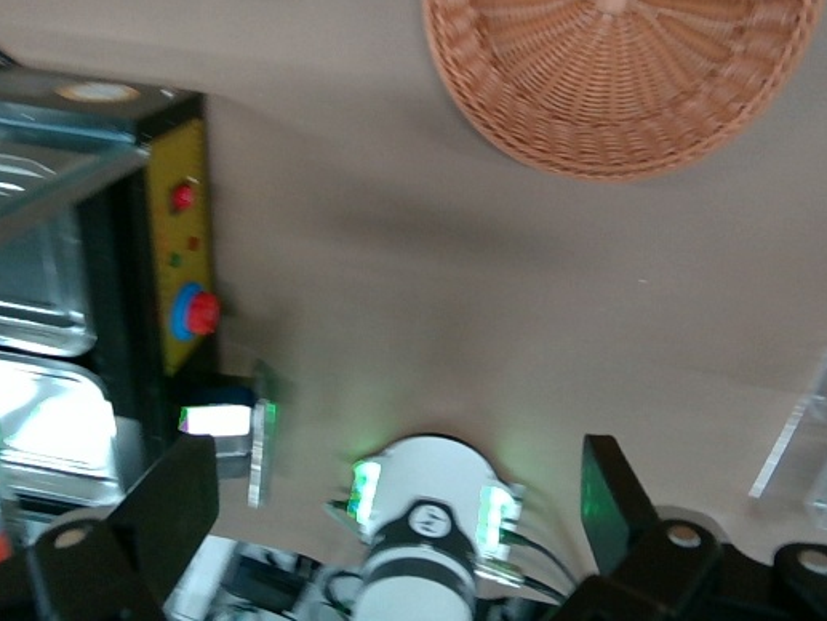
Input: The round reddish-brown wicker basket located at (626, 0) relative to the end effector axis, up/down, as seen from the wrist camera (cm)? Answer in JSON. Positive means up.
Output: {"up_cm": 19.0}
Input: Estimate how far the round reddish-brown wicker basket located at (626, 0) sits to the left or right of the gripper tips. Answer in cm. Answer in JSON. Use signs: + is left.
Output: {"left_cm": -15.5}
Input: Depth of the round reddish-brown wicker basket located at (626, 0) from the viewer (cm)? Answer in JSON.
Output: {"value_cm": 49.6}
